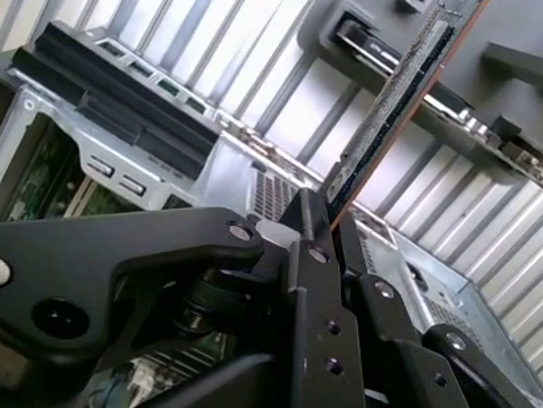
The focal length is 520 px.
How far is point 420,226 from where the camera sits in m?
0.423

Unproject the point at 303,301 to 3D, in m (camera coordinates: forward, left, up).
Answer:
(0.095, -0.006, -0.018)

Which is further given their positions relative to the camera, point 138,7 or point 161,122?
point 138,7

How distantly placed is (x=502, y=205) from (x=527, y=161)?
0.093 meters

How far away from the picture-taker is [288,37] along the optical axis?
0.368m

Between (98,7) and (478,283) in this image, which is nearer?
(98,7)

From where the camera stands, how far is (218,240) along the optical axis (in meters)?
0.101

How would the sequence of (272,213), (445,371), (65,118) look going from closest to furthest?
(445,371), (65,118), (272,213)

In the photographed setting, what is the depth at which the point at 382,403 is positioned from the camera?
3.44 inches

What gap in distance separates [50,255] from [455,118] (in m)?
0.278

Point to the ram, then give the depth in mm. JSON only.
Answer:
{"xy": [406, 90], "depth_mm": 136}

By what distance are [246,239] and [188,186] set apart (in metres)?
0.135

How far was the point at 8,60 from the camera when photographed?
22.9 cm

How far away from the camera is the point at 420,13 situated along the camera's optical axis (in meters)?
0.336

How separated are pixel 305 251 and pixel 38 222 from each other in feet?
0.180

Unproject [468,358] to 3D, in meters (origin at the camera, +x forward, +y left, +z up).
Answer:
(0.106, -0.041, -0.032)

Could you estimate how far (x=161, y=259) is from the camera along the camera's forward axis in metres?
0.089

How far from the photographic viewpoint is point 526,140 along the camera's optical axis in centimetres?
35.4
